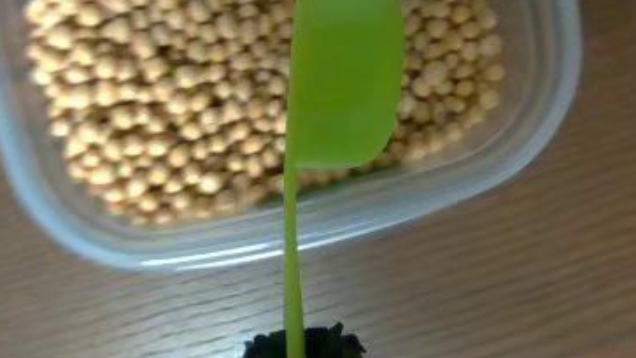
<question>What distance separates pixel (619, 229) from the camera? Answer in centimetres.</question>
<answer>23.5 centimeters</answer>
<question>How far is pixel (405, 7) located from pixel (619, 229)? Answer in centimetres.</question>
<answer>13.1 centimeters</answer>
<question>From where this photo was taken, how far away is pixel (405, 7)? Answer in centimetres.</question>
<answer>18.1 centimeters</answer>
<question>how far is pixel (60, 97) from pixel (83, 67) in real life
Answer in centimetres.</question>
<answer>1.1 centimeters</answer>
